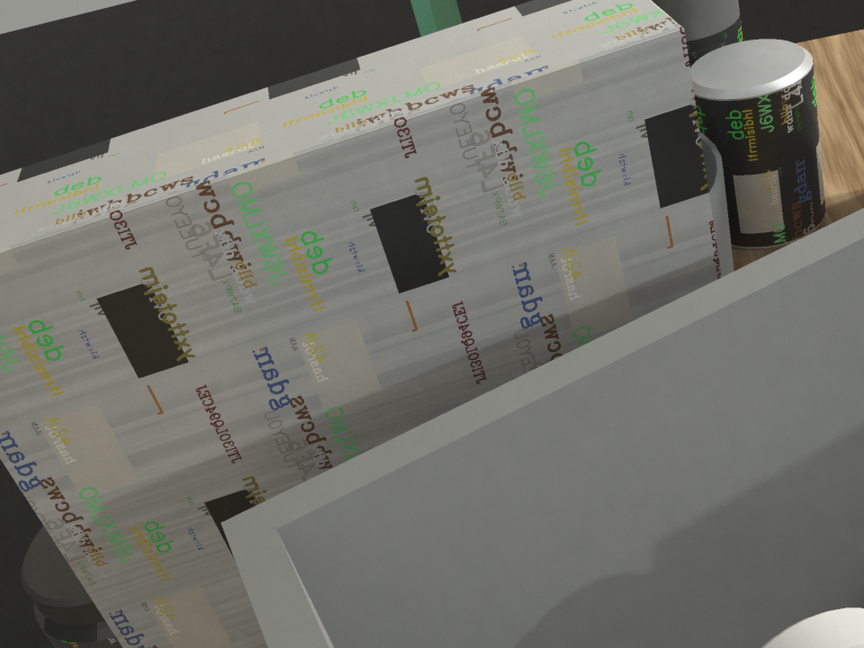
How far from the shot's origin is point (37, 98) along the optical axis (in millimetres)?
4373

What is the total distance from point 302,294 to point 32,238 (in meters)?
0.073

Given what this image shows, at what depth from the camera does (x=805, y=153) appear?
2.166 feet

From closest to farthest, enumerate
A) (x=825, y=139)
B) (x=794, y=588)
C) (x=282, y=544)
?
1. (x=282, y=544)
2. (x=794, y=588)
3. (x=825, y=139)

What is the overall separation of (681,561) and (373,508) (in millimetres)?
106

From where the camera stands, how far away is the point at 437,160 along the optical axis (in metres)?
0.300

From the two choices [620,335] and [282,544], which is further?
[620,335]

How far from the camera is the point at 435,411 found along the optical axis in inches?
13.53

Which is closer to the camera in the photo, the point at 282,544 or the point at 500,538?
the point at 282,544

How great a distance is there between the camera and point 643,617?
13.29 inches

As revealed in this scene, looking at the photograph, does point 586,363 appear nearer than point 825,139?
Yes

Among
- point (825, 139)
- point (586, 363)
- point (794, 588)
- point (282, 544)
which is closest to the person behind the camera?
point (282, 544)

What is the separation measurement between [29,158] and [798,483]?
3.852m

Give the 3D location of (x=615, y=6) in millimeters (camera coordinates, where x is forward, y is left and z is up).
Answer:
(315, -51, 89)

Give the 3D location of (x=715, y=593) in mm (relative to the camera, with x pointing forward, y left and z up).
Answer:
(346, -87, -83)

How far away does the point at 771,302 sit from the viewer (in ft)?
0.984

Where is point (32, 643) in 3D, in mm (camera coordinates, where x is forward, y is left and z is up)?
(1889, 672, -537)

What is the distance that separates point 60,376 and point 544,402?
0.136 m

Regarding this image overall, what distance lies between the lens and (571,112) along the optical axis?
0.299 metres

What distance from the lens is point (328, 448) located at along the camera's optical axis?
1.130 ft

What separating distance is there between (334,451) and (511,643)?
0.257 ft

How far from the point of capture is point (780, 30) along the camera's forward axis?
10.024 feet

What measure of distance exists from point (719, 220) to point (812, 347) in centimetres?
29.1
